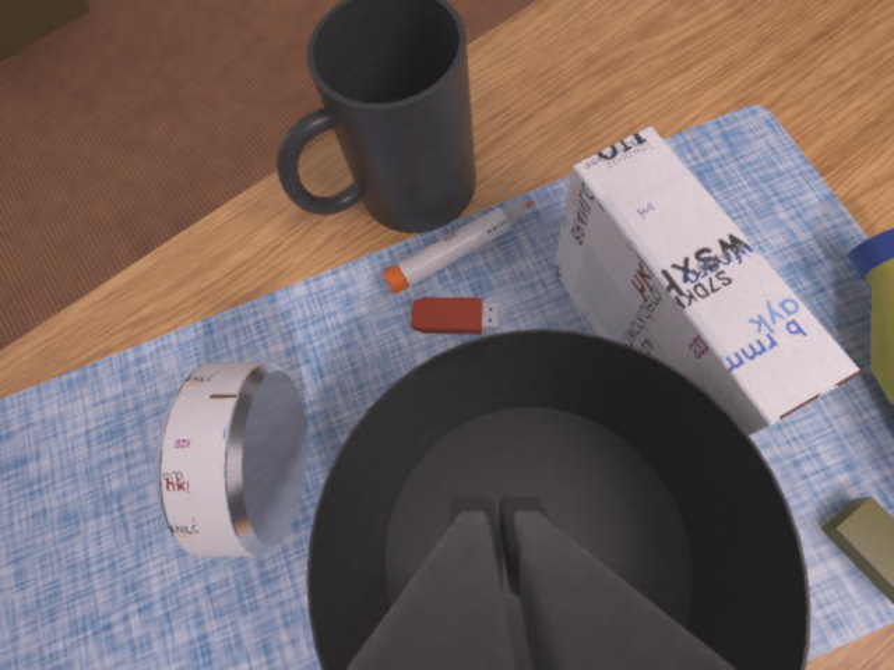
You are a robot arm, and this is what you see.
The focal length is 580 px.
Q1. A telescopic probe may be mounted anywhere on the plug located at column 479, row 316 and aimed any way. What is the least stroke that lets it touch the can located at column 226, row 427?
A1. 6.9 centimeters

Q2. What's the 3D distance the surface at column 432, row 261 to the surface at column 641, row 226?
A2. 12.8 centimeters

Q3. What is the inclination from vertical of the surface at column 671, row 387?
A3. 2 degrees

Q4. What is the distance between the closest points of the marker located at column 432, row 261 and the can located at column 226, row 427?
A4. 7.5 centimeters

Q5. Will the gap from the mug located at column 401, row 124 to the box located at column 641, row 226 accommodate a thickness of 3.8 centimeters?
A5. Yes

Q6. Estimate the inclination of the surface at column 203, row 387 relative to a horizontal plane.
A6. 33 degrees

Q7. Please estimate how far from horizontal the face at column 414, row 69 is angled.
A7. 90 degrees

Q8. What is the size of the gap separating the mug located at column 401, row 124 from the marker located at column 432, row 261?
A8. 1.1 centimeters

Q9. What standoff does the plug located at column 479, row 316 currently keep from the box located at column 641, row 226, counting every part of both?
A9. 3.8 centimeters

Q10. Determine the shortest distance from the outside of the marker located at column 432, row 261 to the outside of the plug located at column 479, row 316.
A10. 0.9 centimeters

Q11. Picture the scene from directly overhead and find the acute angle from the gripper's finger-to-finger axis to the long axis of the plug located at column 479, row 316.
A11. 3 degrees

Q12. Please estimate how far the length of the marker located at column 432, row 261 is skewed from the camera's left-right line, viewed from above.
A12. 30 degrees

